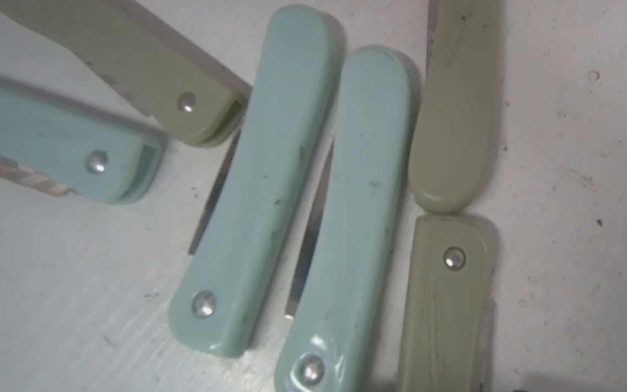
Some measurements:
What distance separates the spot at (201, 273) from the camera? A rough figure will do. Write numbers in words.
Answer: Eleven centimetres
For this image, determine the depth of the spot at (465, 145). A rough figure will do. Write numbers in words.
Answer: Ten centimetres
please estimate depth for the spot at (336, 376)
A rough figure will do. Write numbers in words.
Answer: Nine centimetres
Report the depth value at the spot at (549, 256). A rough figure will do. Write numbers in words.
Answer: Nine centimetres
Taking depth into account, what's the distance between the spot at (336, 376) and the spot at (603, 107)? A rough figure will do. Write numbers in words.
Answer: Eleven centimetres
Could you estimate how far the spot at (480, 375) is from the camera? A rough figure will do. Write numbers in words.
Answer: Nine centimetres
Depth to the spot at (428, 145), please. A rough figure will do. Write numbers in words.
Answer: Ten centimetres
